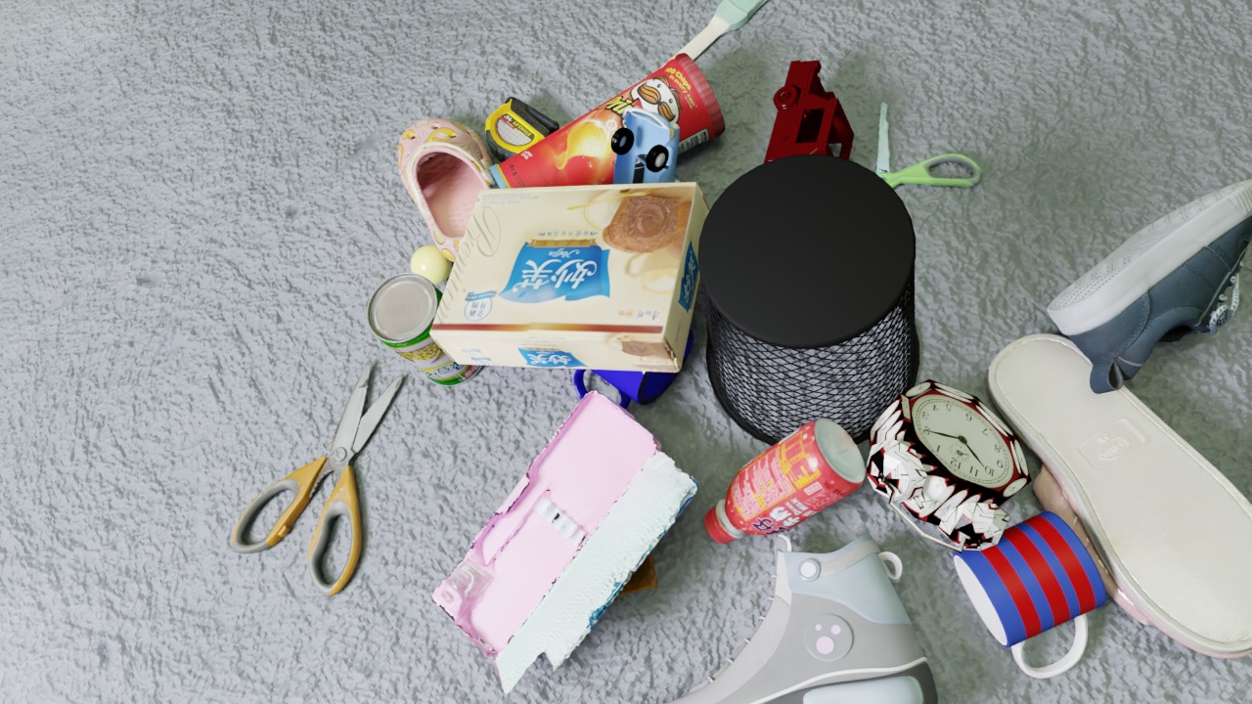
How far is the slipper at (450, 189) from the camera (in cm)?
88.4
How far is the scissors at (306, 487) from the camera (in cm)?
85.0
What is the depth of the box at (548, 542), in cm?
73.5
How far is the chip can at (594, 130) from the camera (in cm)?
86.2
